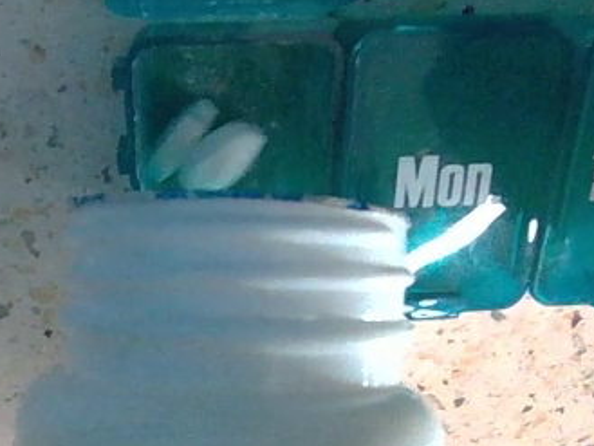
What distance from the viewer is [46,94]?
105 millimetres

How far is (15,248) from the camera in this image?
112mm

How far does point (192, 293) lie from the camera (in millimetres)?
56

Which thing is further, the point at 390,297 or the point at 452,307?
the point at 452,307

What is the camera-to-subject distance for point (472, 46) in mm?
92

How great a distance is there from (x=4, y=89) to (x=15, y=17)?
1.1cm

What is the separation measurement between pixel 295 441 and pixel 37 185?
7.2 cm

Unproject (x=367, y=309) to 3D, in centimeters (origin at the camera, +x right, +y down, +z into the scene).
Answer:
(0.6, 0.8, 6.3)

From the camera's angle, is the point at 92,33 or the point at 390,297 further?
the point at 92,33

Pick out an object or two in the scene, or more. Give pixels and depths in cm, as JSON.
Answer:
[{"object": "teal pill box", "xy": [455, 188], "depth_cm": 9.8}]

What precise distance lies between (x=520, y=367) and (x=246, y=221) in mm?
98

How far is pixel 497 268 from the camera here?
0.103 meters

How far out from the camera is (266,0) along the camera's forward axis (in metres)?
0.084

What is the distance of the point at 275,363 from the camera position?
0.057m

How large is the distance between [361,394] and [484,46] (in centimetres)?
5.1

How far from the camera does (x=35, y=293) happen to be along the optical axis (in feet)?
0.378

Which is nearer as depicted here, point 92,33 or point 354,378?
point 354,378

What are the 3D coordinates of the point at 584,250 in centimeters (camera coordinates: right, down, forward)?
(4.0, 0.4, 10.5)
